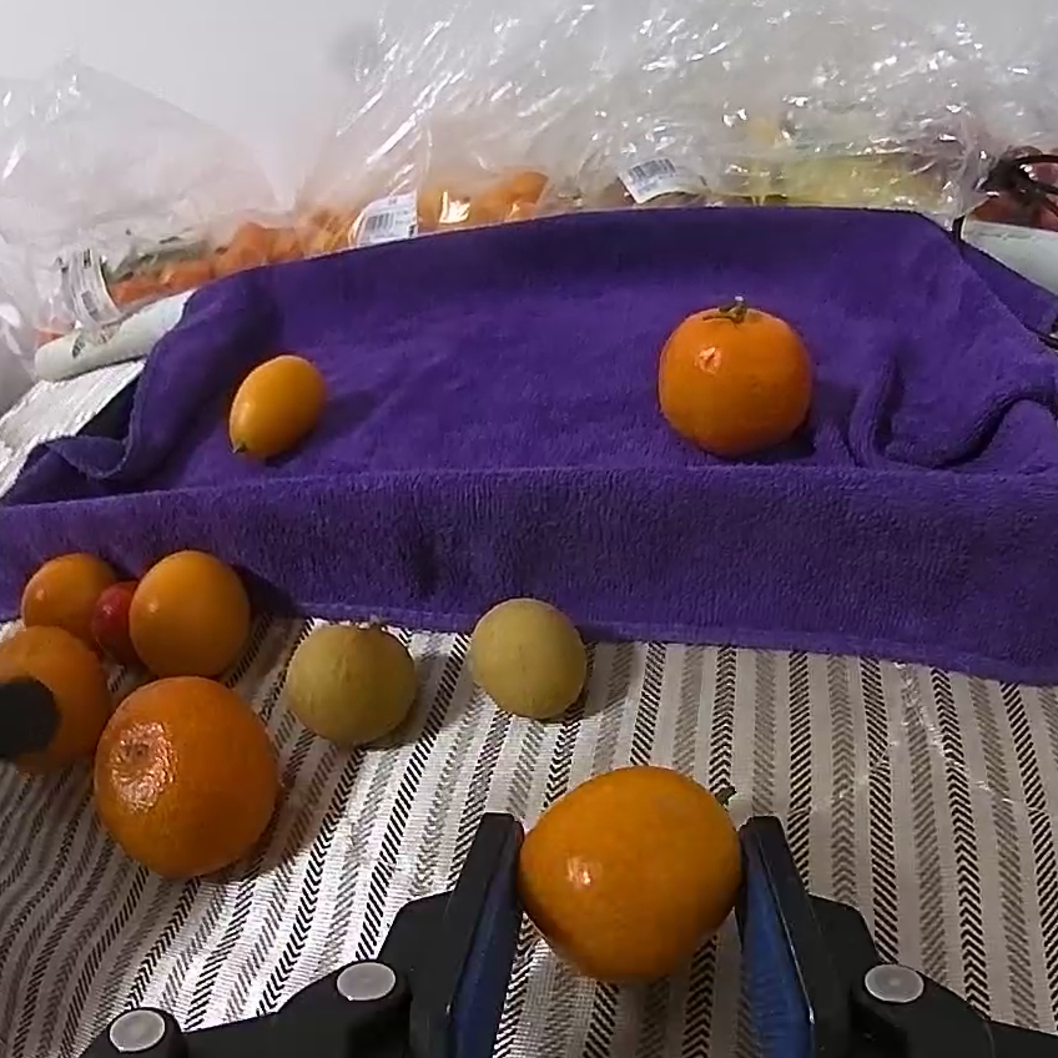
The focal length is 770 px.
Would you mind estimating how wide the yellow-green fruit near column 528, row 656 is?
That'd be about 1.0 inches.
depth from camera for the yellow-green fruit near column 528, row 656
Looks like 6.0 inches.
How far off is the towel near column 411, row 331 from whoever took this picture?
It's roughly 12.4 inches from the lens.
